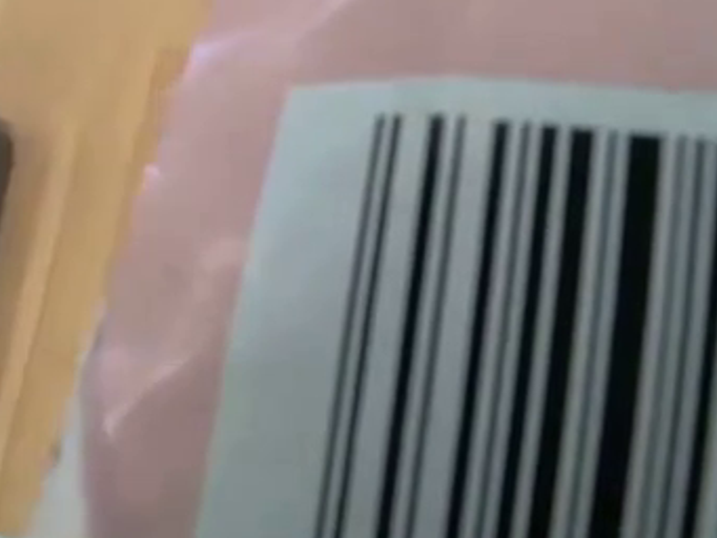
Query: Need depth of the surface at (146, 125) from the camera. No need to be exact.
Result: 39 centimetres.
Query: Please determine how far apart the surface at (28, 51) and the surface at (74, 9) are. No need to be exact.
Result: 4 centimetres.
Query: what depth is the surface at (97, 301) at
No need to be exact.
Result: 38 centimetres.
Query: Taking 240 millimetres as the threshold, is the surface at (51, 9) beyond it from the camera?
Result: Yes.
